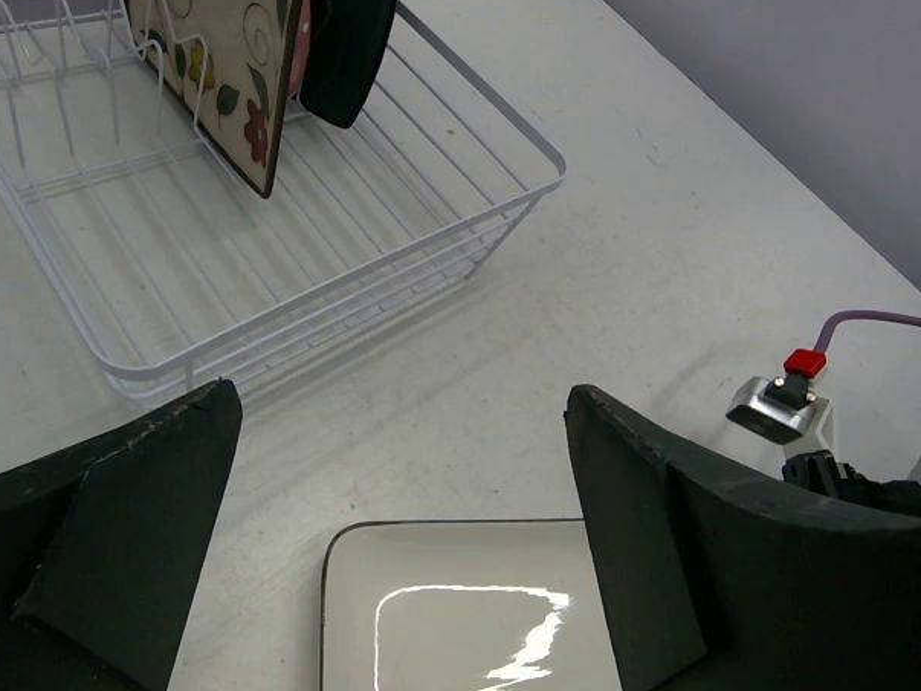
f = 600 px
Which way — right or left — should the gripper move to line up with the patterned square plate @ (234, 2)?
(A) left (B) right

A

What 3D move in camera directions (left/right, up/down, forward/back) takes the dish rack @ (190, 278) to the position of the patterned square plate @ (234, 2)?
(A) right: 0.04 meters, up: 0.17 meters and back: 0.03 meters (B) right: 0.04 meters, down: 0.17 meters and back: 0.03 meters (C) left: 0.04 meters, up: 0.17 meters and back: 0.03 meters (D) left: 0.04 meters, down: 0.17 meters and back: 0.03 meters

A

